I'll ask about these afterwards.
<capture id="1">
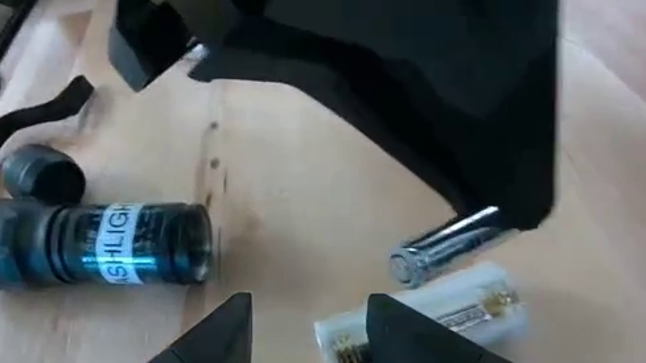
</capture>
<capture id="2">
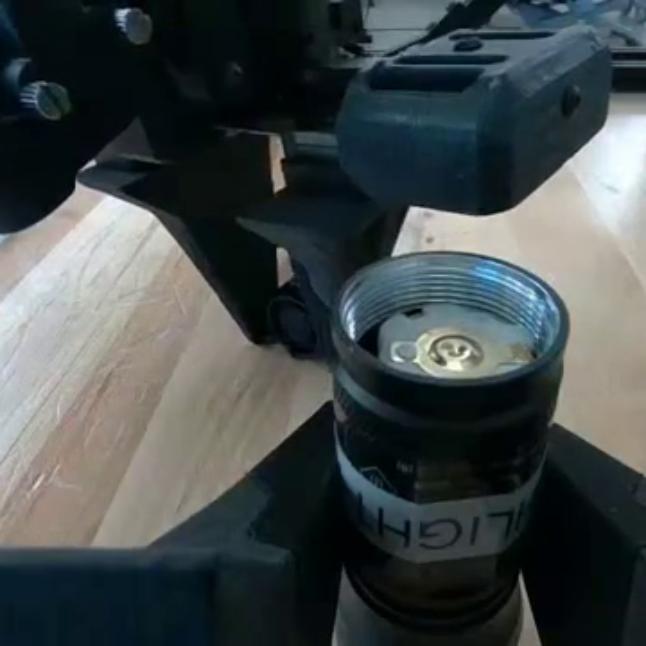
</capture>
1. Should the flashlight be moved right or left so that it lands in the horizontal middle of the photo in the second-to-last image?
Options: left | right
right
